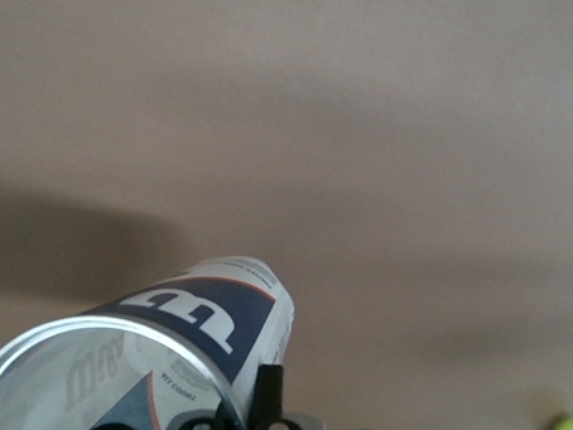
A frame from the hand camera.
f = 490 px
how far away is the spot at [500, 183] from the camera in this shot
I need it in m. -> 0.514
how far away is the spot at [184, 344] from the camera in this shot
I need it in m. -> 0.127
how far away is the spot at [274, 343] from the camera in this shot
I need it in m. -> 0.188
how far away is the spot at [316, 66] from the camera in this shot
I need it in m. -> 0.385
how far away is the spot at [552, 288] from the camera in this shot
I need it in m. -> 0.619
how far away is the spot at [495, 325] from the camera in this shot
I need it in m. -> 0.597
